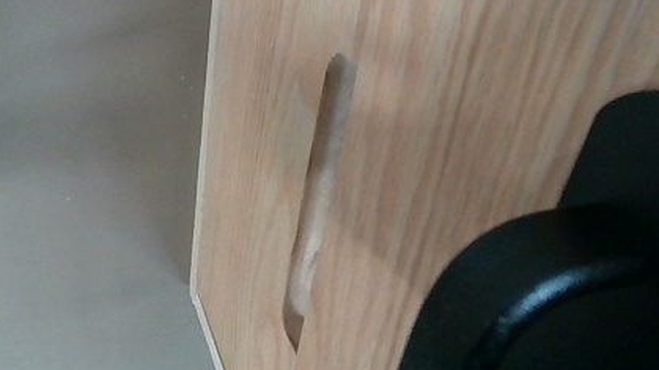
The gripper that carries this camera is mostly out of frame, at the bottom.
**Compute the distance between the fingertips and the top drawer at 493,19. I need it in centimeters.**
Around 11.2 centimetres

